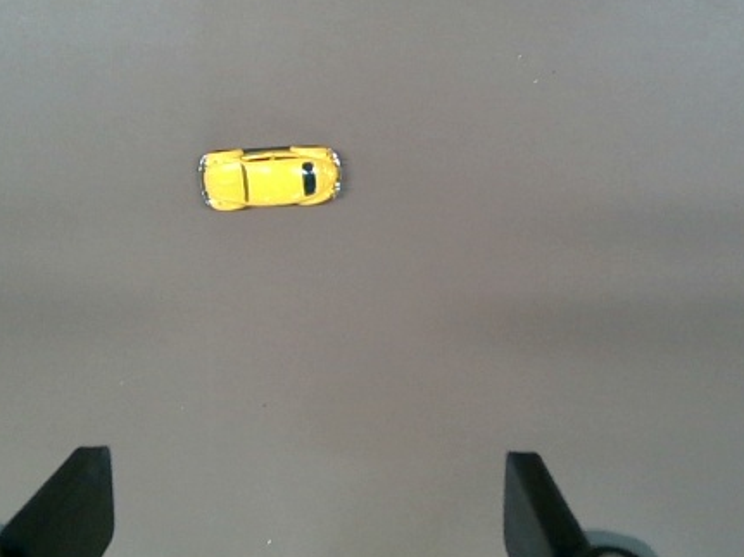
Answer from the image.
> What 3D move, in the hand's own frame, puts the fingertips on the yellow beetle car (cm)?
left by 4.9 cm, up by 5.5 cm, forward by 35.3 cm
